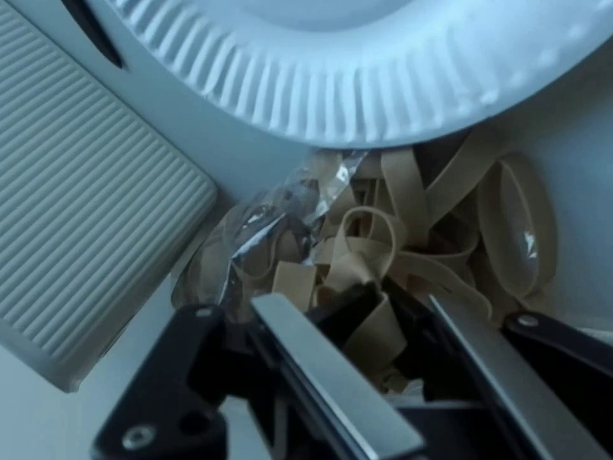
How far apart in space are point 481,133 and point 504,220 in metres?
0.037

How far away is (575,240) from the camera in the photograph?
7.34 inches

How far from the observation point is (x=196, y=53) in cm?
20.0

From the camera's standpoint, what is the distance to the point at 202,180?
1.056 feet

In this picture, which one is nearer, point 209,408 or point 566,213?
point 209,408

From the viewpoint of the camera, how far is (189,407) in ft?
0.289

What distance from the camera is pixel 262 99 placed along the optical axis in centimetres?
19.2

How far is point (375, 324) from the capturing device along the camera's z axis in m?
0.136

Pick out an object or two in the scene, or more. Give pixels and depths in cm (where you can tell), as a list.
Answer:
- clear plastic bag (267, 236)
- white fluted plate (357, 95): 16.9 cm

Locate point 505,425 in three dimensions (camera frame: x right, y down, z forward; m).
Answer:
(0.037, 0.036, 0.089)

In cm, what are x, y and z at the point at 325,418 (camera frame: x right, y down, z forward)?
(0.3, 3.4, 8.5)

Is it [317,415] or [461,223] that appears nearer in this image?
[317,415]

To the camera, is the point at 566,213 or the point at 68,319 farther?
the point at 68,319

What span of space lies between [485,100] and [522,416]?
93mm

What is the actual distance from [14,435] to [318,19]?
592 millimetres

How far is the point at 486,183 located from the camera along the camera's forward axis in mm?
179

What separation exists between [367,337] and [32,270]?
0.699ft

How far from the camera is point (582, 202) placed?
0.172 metres
